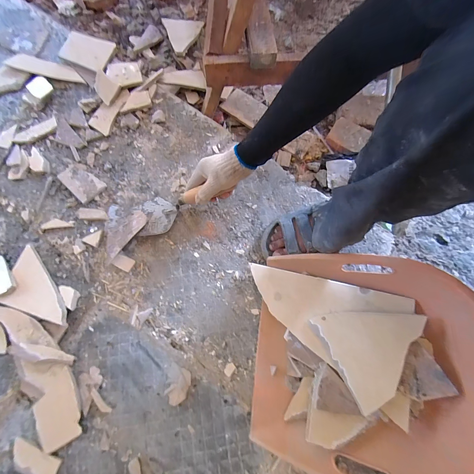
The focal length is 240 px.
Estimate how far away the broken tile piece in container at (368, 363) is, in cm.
45.6
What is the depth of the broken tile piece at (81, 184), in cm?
61.1
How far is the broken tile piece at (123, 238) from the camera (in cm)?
56.0
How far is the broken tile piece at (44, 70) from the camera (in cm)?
68.4
